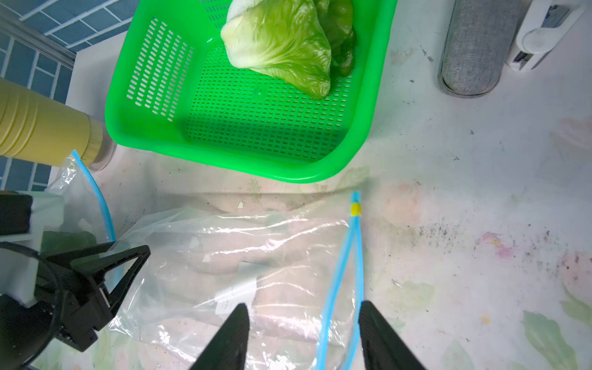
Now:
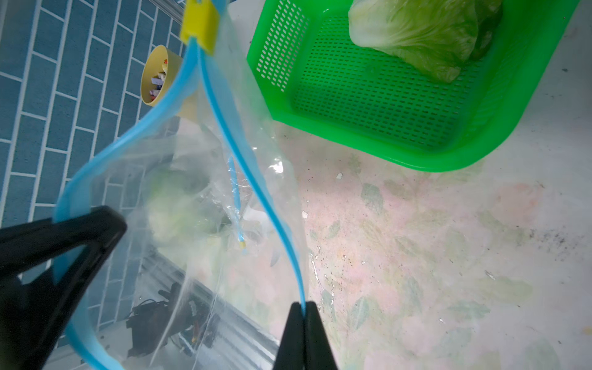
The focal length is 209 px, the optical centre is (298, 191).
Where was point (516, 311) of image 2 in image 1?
[426, 317]
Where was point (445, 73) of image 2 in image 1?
[318, 88]
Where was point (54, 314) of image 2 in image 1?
moved
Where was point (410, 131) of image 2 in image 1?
[302, 148]
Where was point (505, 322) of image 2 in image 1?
[420, 333]
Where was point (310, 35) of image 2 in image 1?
[197, 63]
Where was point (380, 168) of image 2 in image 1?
[280, 189]
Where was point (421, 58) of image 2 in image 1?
[294, 75]
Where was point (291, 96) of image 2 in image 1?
[182, 126]
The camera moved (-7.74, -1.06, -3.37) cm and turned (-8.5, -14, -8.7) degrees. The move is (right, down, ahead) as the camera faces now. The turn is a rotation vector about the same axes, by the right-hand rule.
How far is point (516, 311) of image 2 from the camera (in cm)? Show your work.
Same point in image 1: (426, 317)
Lens distortion: small, but non-square pixels can throw off triangulation
Depth by eye ≈ 23.2 cm
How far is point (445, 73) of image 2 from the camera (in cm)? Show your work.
Same point in image 1: (318, 88)
Lens distortion: small, but non-square pixels can throw off triangulation
Depth by eye ≈ 26.2 cm
